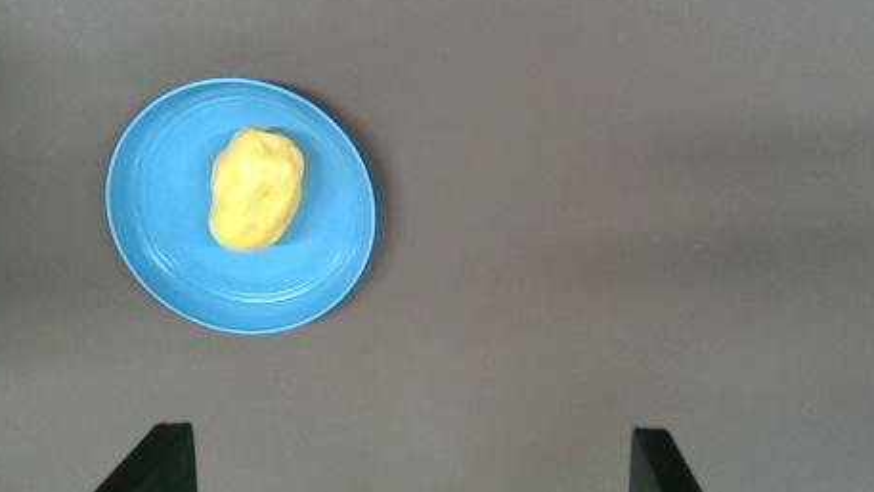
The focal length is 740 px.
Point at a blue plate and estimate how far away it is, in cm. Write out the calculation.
Location: (270, 290)
Edge pixels: (108, 205), (375, 205)
Size in the image = 375 - 108 = 267 px
Physical size ≈ 19.9 cm
Depth = focal length × physical size / size in the image = 740 × 19.9 / 267 = 55.2 cm
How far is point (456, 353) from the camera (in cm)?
59.4
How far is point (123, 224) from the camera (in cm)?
55.3
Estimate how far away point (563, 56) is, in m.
0.53
